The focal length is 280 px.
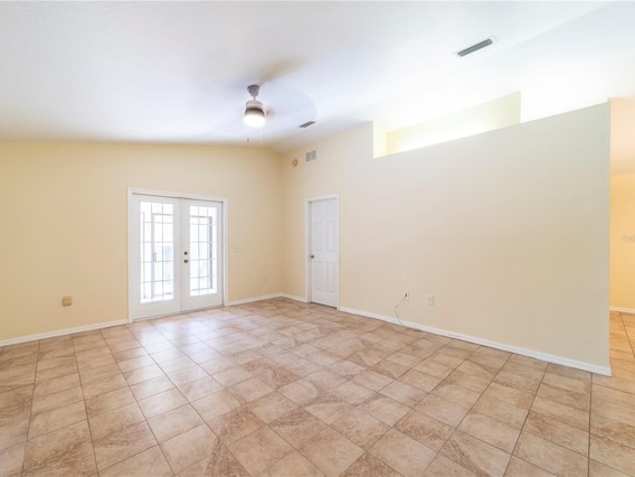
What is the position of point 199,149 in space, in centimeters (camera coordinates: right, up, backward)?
(-215, 161, -488)

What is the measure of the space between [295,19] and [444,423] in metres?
3.12

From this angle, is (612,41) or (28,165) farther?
(28,165)

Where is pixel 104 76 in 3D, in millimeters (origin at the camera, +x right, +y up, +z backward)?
(-1804, 1364, -2236)

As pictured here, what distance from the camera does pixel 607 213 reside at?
2862mm

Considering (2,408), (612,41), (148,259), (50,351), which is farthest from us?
(148,259)

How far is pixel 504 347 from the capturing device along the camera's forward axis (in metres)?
3.37

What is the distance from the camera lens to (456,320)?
12.3 feet

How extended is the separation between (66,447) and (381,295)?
3.88m

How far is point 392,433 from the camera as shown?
1905 mm

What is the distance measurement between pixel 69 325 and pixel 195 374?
2.50 m

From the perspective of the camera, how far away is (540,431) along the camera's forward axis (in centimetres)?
198

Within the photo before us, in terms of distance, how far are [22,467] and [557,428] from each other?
135 inches

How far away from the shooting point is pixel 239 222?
5.52 metres

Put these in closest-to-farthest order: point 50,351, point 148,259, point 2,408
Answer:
1. point 2,408
2. point 50,351
3. point 148,259

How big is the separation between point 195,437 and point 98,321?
3.19m

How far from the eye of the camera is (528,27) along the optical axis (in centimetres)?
239

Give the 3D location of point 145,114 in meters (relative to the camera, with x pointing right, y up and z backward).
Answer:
(-2.00, 1.43, -3.09)

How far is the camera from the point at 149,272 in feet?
14.5

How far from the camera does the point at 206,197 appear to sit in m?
5.01

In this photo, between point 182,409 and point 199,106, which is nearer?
point 182,409

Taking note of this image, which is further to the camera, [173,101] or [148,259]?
[148,259]

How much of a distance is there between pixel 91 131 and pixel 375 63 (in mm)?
3498
